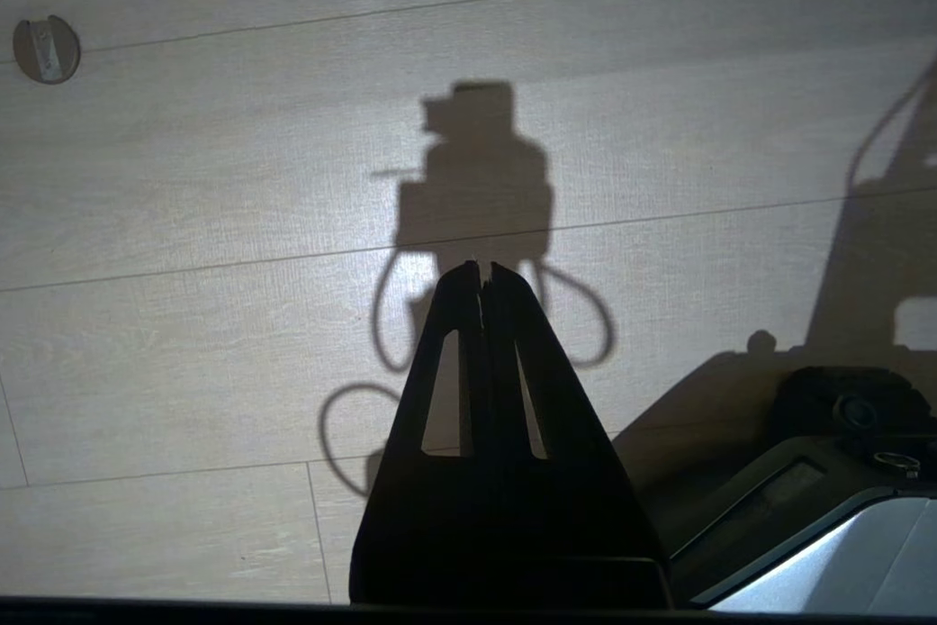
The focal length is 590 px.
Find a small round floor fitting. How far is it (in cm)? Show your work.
Position in the image: (45, 48)
Opposite edges: (13, 56), (79, 45)
Apparent size = √((79 − 13)² + (56 − 45)²) = 67 px
Actual size ≈ 6.0 cm
Depth = focal length × actual size ÷ apparent size = 590 × 6.0 ÷ 67 = 52.8 cm
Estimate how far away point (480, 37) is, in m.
0.49
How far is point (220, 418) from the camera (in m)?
0.57
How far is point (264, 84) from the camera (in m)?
0.51
